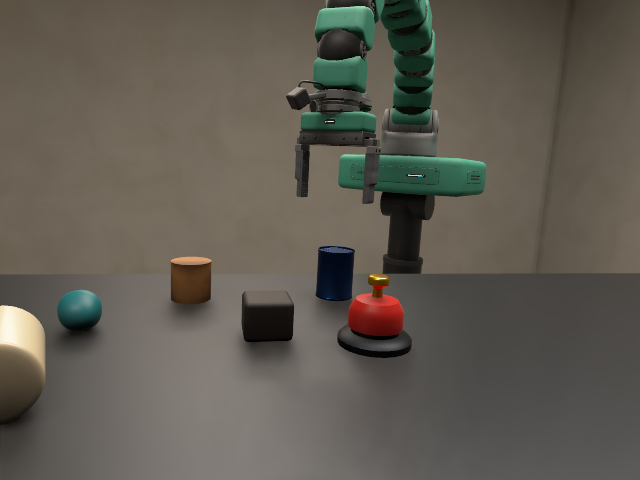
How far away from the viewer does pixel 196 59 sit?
3.06 meters

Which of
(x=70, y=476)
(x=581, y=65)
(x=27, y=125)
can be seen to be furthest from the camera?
(x=581, y=65)

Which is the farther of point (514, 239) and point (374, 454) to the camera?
point (514, 239)

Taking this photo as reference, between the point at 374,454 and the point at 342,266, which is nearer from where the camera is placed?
the point at 374,454

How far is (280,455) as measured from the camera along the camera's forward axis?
336mm

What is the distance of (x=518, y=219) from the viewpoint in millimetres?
3814

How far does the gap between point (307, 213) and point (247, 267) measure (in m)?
0.60

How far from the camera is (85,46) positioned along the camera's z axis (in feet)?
9.53

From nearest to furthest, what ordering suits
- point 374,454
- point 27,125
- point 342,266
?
point 374,454 < point 342,266 < point 27,125

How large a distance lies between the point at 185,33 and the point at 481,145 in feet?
7.72

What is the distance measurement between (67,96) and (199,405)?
314.2 cm

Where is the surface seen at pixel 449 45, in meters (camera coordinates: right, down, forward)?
(0.980, -1.471, 3.430)

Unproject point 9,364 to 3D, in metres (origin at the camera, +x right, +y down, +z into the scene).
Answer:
(-0.238, 0.095, 0.347)

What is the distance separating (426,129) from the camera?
1.25 metres

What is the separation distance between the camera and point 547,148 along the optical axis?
12.341ft

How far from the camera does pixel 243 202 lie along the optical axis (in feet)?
10.79

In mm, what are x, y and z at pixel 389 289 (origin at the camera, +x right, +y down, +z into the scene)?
(126, 90, 821)

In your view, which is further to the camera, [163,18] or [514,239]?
[514,239]

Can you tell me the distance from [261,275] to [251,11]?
276.6 cm

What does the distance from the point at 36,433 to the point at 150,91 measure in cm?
305.6

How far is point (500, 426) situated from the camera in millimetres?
391

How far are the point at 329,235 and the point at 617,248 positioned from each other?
201.7cm

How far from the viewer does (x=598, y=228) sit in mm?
3298
